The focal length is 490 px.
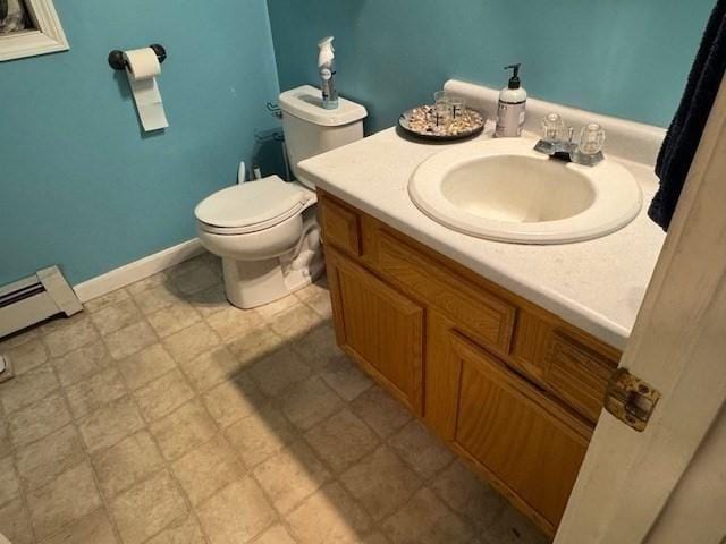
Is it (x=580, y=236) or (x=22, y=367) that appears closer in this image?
(x=580, y=236)

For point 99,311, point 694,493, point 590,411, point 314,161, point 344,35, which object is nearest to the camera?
point 694,493

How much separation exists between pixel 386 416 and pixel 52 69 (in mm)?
1708

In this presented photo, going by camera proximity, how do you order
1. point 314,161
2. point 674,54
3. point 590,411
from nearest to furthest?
point 590,411
point 674,54
point 314,161

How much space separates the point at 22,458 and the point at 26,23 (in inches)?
59.4

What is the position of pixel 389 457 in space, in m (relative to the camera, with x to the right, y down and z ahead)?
(0.08, 0.56, 1.48)

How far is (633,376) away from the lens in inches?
18.8

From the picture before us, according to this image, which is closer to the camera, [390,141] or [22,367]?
[390,141]

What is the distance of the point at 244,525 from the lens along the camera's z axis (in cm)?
134

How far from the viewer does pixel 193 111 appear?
2.15 m

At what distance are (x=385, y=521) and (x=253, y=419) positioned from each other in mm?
546

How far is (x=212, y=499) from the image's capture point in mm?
1404

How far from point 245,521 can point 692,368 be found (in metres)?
1.25

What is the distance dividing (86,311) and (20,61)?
998 mm

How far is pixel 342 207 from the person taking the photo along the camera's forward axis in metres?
1.24

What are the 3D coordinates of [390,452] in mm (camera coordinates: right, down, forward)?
(84, 550, 1496)

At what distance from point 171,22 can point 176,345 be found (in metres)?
1.29

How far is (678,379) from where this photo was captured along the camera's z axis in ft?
1.44

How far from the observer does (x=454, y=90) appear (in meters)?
1.49

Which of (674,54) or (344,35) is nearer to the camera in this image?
(674,54)

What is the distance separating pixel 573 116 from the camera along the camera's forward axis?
123cm

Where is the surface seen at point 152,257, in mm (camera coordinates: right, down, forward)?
(-985, -66, 2303)

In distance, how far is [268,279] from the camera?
2.06m
